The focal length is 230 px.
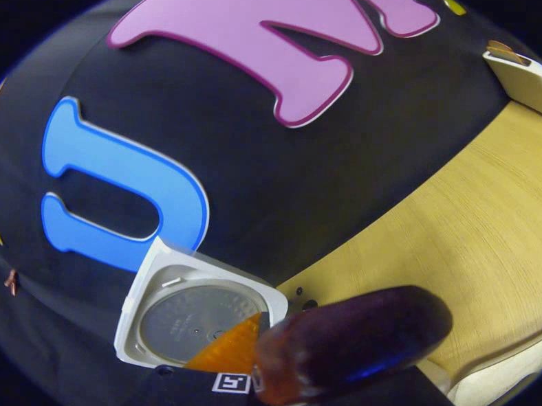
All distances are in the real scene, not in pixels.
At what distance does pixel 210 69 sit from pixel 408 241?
468mm

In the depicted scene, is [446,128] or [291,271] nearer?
[446,128]

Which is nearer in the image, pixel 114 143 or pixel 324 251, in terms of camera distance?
pixel 114 143

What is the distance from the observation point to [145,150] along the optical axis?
22.3cm

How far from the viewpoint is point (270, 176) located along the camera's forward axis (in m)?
0.293

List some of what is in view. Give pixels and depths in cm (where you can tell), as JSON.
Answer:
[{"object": "toaster", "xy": [531, 84]}, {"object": "cooker lid", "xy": [190, 314], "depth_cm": 22.8}]

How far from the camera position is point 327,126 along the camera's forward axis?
0.257 metres

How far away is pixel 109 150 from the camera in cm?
20.6

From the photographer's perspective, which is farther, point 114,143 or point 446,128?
point 446,128

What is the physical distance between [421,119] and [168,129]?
1.208 feet

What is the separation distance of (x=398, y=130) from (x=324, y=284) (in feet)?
1.414

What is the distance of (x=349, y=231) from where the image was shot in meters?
0.457

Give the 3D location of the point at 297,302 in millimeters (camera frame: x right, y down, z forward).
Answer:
(73, 310, 550)

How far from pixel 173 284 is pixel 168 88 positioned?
240mm

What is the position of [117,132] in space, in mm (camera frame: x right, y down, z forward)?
(-174, -97, 197)

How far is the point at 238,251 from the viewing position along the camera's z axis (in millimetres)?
393

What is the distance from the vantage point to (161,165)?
241mm

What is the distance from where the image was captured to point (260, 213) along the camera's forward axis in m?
0.339
